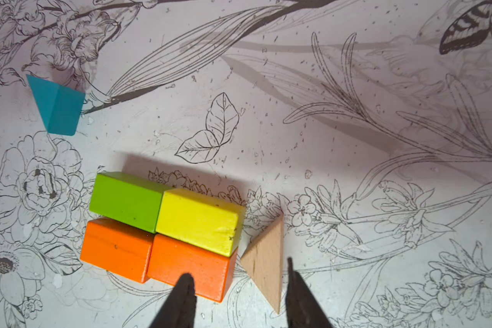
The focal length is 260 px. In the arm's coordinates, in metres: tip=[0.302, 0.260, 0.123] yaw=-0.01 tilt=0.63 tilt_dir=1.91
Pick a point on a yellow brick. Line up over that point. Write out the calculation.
Yellow brick: pixel (200, 219)
Where the gripper would land: (269, 236)
Gap right in the picture ≈ -0.050 m
Gap up in the picture ≈ 0.008 m
Picture right, in the arm's axes = (cos(yaw), sin(yaw)) = (cos(-0.01), sin(-0.01)) = (1.000, -0.010)
Picture up, in the arm's axes = (-sin(yaw), cos(yaw)) = (0.010, 1.000)
Move = gap right × picture right + gap up × picture up = -0.050 × (1.000, -0.010) + 0.008 × (0.010, 1.000) = (-0.050, 0.009) m
Target = tip + move = (0.302, 0.260) + (-0.050, 0.009) = (0.252, 0.269) m
Length of the move = √((-0.050)² + 0.009²) = 0.051 m
Lined up to begin with (within 0.02 m)? 0.051 ≥ 0.02, so no
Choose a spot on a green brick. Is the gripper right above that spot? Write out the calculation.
Green brick: pixel (125, 197)
Where the gripper would land: (269, 236)
Gap right in the picture ≈ -0.112 m
Gap up in the picture ≈ 0.022 m
Picture right, in the arm's axes = (cos(yaw), sin(yaw)) = (cos(-0.01), sin(-0.01)) = (1.000, -0.010)
Picture up, in the arm's axes = (-sin(yaw), cos(yaw)) = (0.010, 1.000)
Move = gap right × picture right + gap up × picture up = -0.112 × (1.000, -0.010) + 0.022 × (0.010, 1.000) = (-0.112, 0.023) m
Target = tip + move = (0.302, 0.260) + (-0.112, 0.023) = (0.190, 0.283) m
Length of the move = √((-0.112)² + 0.023²) = 0.114 m
Lined up (within 0.02 m)? 0.114 ≥ 0.02, so no
